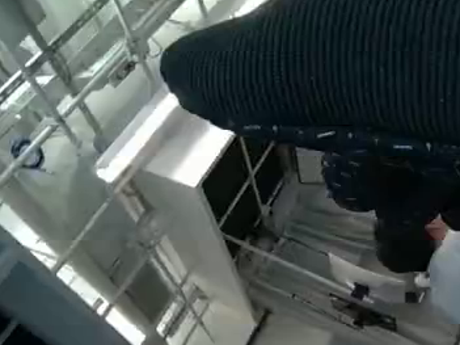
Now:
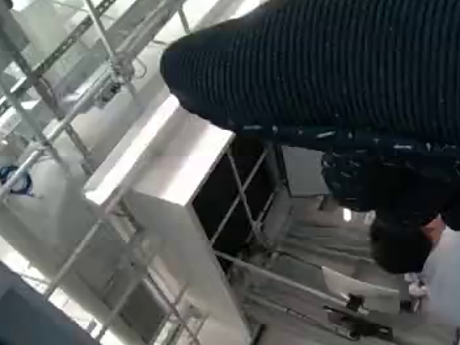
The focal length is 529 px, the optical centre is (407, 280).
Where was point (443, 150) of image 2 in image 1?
on the gripper
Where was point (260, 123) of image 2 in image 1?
on the gripper
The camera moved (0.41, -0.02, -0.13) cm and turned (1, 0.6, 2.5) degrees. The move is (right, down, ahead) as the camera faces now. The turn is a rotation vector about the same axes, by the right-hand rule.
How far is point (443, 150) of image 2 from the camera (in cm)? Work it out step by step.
Match in image 1: it moves with the camera, so can't triangulate
Depth ≈ 7.3 cm
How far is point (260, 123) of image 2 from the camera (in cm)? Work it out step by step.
Match in image 1: it moves with the camera, so can't triangulate
Depth ≈ 8.1 cm
